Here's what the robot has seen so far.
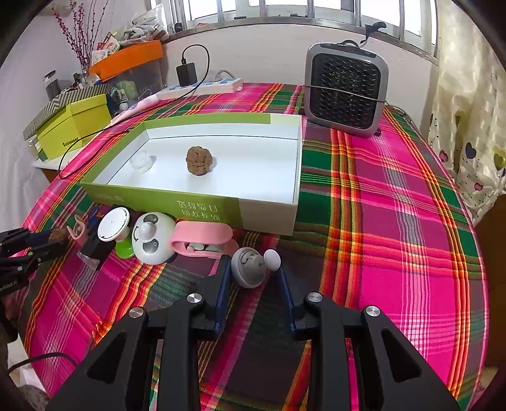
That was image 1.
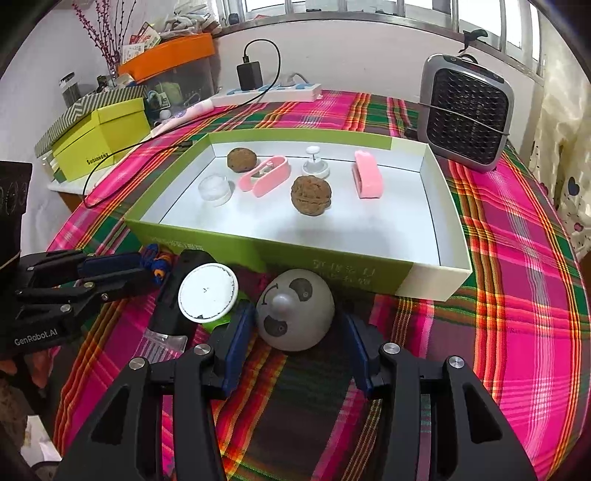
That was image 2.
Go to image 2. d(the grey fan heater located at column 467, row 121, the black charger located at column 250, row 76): 420 mm
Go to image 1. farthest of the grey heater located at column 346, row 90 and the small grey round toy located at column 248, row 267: the grey heater
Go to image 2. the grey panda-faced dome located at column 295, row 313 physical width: 40 mm
